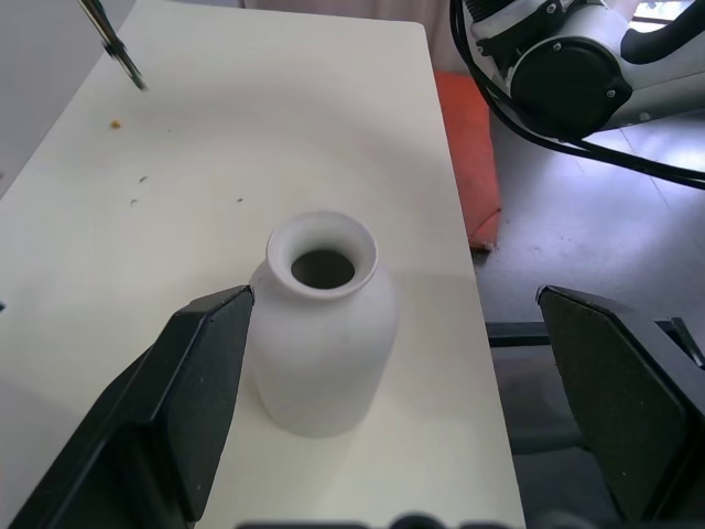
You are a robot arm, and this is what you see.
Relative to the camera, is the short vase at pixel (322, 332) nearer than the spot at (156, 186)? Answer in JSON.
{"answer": true}
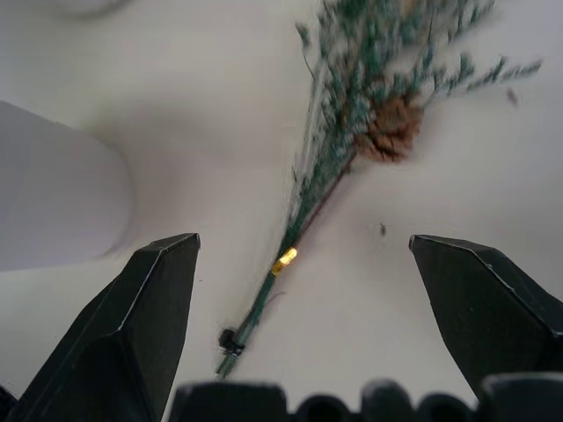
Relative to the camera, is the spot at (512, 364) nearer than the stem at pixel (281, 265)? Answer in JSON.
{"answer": true}
